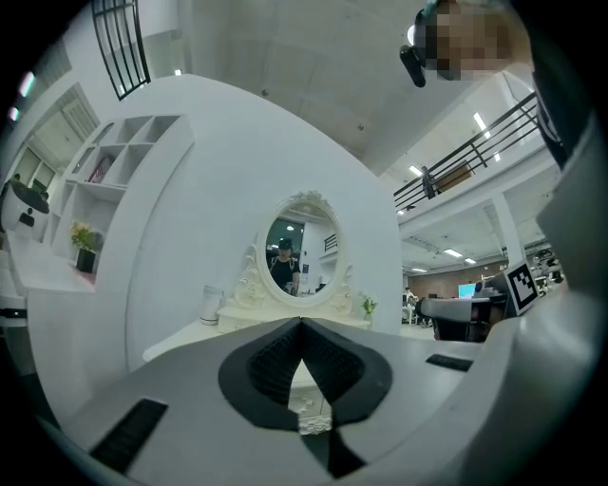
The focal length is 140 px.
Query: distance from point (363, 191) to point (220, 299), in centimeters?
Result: I get 132.8 centimeters.
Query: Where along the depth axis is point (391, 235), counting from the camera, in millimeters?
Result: Depth: 1157 millimeters.
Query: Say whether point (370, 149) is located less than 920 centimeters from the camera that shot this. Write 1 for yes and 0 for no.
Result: 1
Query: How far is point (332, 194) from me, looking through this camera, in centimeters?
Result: Roughly 106.3 centimeters from the viewpoint.
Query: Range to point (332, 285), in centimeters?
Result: The camera is 80.9 centimeters from point (332, 285).
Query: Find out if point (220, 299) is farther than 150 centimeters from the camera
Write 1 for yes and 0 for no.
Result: 0
